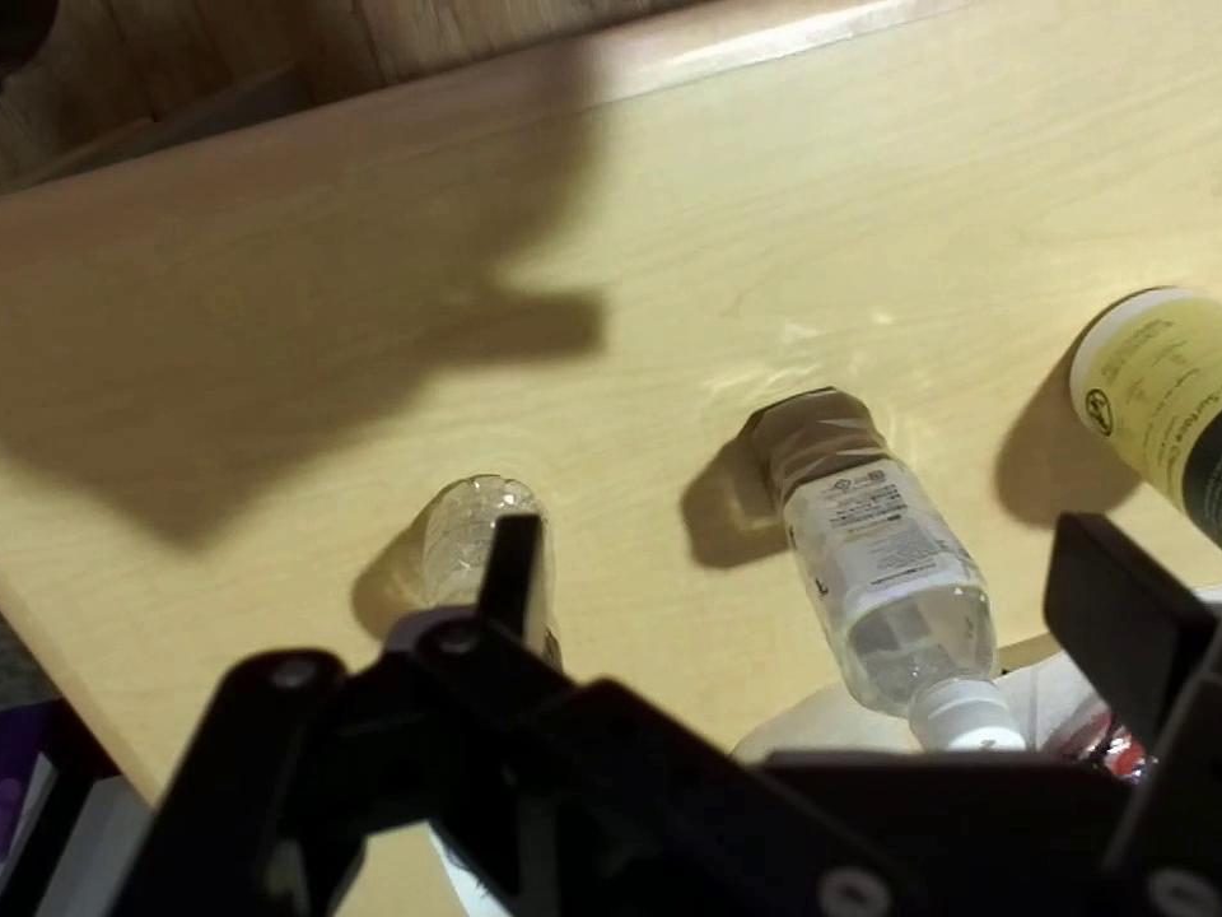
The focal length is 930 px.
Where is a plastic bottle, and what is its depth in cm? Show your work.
Pixel: (891, 571)
Edge pixels: (816, 609), (964, 549)
Size in the image = sqrt((964 - 816)**2 + (609 - 549)**2) = 160 px
True size ~ 5.8 cm
Depth = focal length * true size / size in the image = 930 * 5.8 / 160 = 33.7 cm
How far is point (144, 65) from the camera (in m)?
1.042
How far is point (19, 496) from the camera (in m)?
0.455
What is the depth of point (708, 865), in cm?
7.3
